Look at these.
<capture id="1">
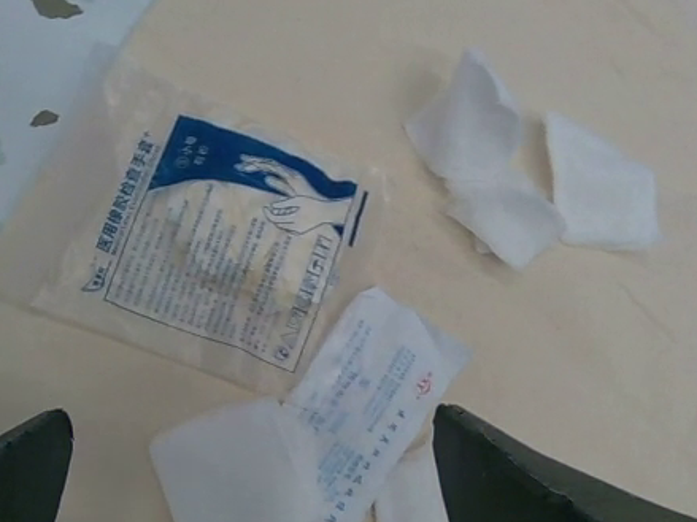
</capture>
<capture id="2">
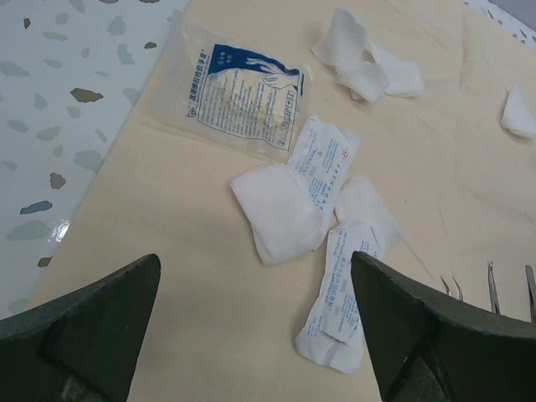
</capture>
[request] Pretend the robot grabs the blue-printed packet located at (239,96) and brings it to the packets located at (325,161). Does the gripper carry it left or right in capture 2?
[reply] right
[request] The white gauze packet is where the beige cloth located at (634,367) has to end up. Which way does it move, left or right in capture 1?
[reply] left
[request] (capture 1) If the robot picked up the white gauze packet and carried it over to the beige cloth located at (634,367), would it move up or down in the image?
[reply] down
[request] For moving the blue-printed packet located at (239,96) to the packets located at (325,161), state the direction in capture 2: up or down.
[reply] down
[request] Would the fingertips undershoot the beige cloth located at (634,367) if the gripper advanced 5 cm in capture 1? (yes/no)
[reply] yes
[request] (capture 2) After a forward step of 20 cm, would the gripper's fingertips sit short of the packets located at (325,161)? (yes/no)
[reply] no
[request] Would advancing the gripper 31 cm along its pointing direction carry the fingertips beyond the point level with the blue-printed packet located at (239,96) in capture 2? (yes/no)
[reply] yes
